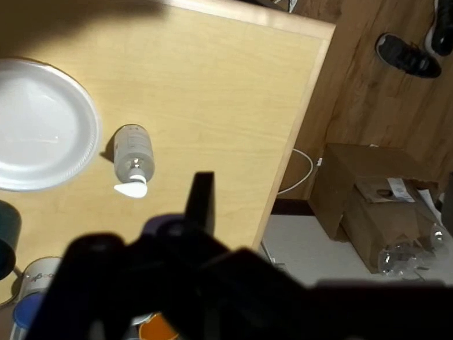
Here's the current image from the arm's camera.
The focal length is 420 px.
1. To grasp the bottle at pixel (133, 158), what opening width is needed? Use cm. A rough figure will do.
To grasp the bottle at pixel (133, 158), the gripper must open about 6 cm.
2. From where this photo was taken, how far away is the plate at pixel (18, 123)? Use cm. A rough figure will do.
The plate at pixel (18, 123) has a depth from the camera of 63 cm.
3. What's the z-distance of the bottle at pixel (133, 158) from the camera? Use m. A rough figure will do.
From where the picture was taken, the bottle at pixel (133, 158) is about 0.61 m away.
